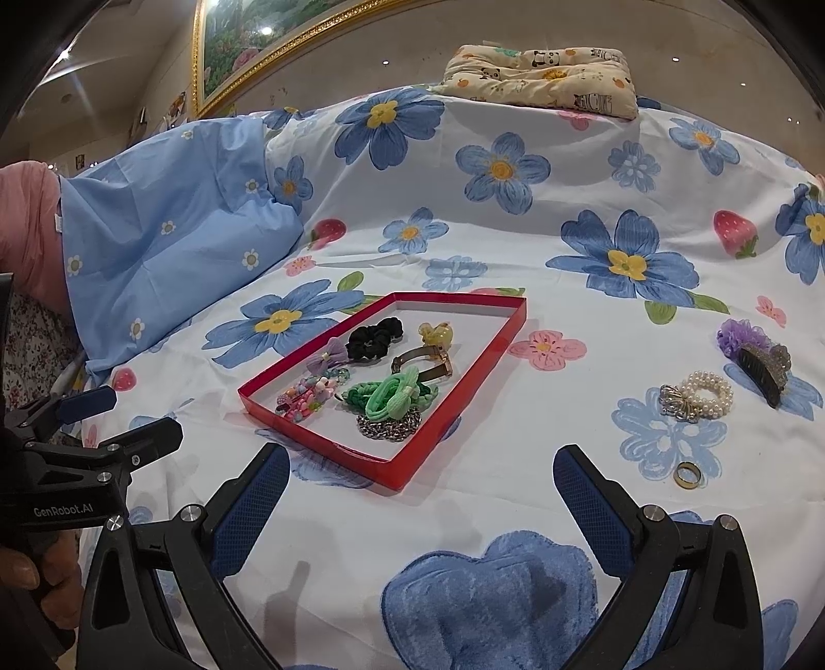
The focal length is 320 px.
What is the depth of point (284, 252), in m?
0.732
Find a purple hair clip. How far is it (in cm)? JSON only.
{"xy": [333, 354], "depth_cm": 34.4}
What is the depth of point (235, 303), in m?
0.573
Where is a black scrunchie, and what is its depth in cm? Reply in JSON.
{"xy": [367, 342], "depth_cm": 38.2}
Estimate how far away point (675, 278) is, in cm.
39.9
